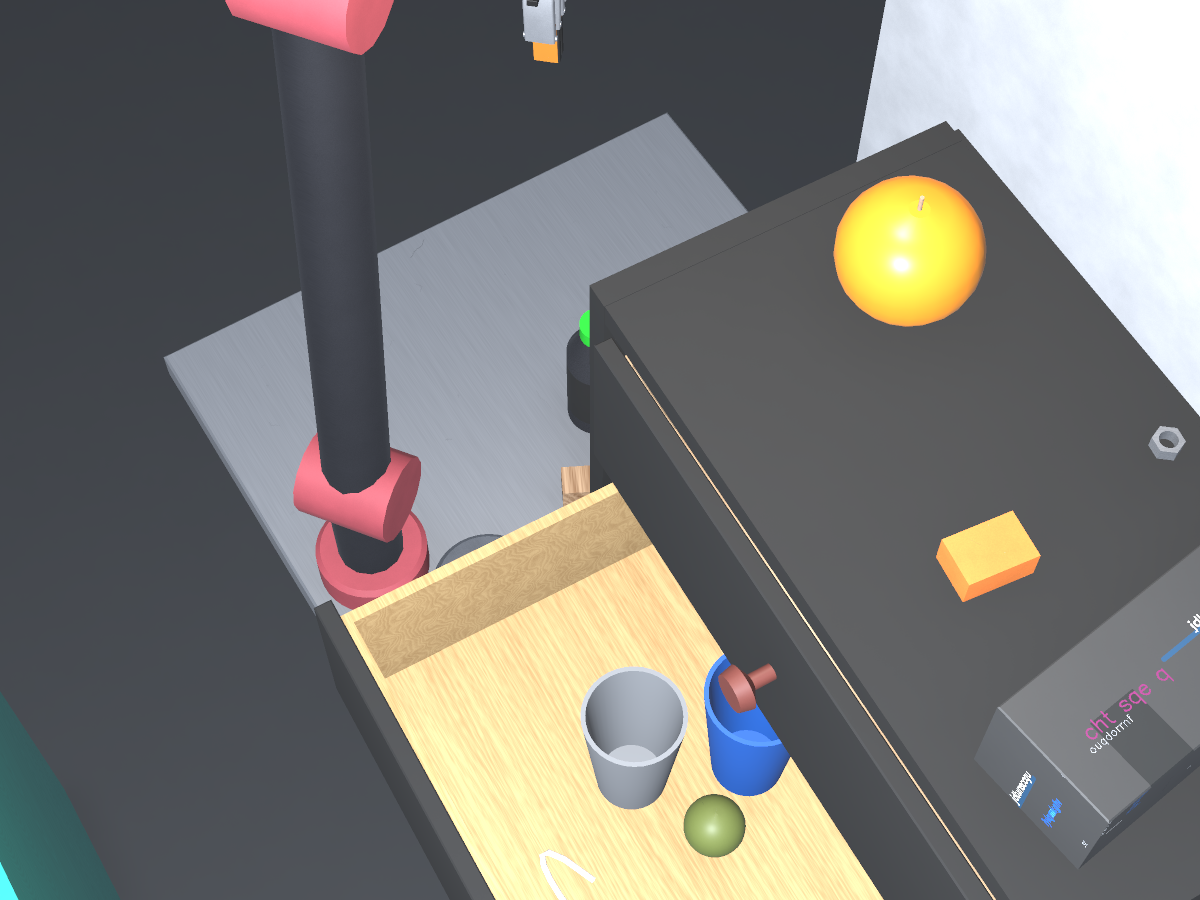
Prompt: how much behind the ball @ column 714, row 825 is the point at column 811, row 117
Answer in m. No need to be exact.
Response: 1.4m.

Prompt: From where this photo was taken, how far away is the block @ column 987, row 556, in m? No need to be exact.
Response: 1.0m.

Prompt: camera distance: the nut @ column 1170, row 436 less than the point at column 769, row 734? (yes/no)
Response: Yes.

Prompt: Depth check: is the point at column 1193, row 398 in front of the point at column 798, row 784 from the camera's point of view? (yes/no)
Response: No.

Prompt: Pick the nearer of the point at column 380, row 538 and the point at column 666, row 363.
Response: The point at column 666, row 363.

